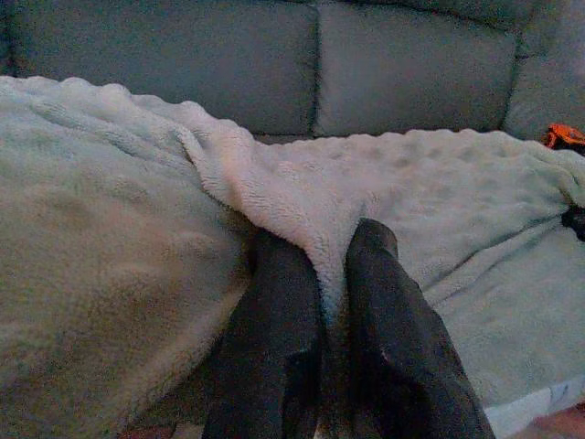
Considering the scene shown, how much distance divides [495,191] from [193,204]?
128 millimetres

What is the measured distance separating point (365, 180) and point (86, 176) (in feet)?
0.310

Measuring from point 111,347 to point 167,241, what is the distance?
0.082ft

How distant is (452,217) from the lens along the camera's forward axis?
13.4 centimetres

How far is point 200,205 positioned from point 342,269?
0.144 feet

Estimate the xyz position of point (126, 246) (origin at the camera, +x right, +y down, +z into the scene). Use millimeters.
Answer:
(-34, 5, 73)

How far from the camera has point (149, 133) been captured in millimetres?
122

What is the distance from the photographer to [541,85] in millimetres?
896

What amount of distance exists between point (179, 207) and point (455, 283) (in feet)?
0.275

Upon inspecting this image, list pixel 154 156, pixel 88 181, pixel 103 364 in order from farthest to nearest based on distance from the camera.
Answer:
pixel 154 156 → pixel 88 181 → pixel 103 364

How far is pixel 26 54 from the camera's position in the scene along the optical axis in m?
0.571

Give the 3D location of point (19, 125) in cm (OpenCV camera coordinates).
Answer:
(-7.3, -2.5, 9.8)

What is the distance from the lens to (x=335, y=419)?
0.069 m

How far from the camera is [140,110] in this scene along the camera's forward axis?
134 millimetres

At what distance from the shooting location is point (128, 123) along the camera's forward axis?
0.416 ft

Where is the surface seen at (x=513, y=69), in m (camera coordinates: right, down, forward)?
(0.542, -0.375, 0.915)

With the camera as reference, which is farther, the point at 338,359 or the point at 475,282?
the point at 475,282

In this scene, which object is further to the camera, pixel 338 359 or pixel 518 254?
pixel 518 254

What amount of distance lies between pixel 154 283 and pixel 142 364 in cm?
1.4

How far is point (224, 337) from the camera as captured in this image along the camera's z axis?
0.195ft

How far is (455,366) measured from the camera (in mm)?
59

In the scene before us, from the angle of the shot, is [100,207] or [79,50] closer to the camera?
[100,207]

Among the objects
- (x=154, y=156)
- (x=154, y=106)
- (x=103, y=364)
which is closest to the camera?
(x=103, y=364)
